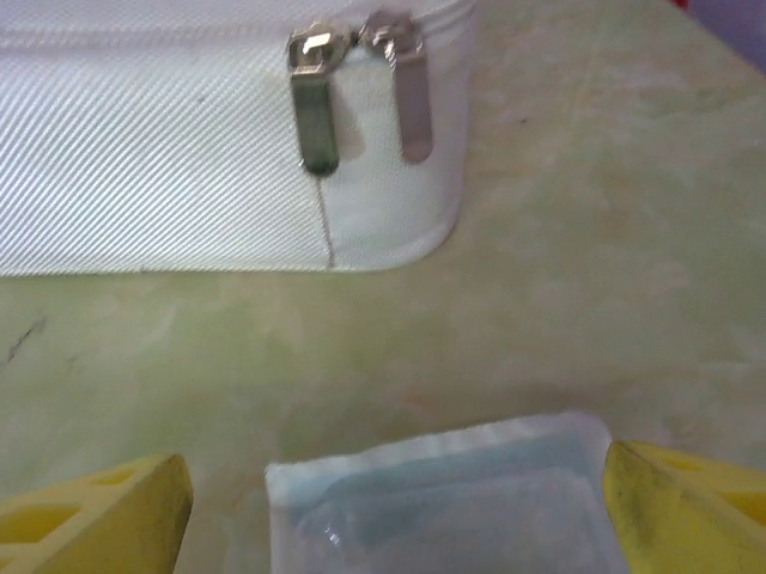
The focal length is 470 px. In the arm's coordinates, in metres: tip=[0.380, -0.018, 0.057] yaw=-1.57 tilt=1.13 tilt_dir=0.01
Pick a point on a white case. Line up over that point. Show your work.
White case: pixel (150, 150)
Spot straight below the gripper: (400, 521)
Error right in the image ≈ -0.068 m
Error up in the image ≈ 0.086 m
Image right, in the arm's axes = (cos(yaw), sin(yaw)) = (cos(-1.57), sin(-1.57)) = (0.001, -1.000)
Image up, in the arm's axes = (-sin(yaw), cos(yaw)) = (1.000, 0.001)
Move = error right · image right + error up · image up = -0.068 · (0.001, -1.000) + 0.086 · (1.000, 0.001) = (0.086, 0.068) m
Target = tip + move = (0.380, -0.018) + (0.086, 0.068) = (0.466, 0.050) m
Distance to move = √(0.086² + 0.068²) = 0.110 m
Already lined up (within 0.02 m)? 0.110 ≥ 0.02, so no
